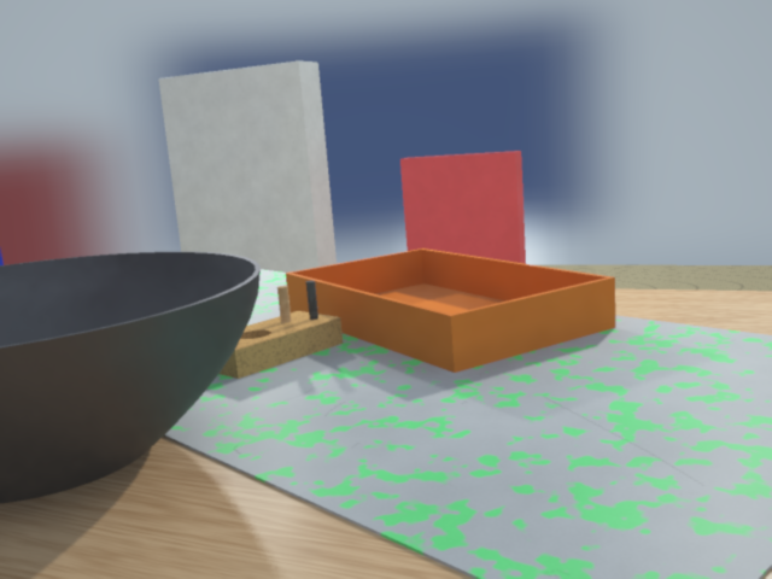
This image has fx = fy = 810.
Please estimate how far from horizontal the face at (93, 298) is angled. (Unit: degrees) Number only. 60
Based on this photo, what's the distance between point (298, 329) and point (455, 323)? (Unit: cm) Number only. 8.7
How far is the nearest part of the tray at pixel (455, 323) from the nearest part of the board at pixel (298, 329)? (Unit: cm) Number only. 1.0
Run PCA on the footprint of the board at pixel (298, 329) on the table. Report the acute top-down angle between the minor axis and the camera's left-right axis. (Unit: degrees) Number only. 44
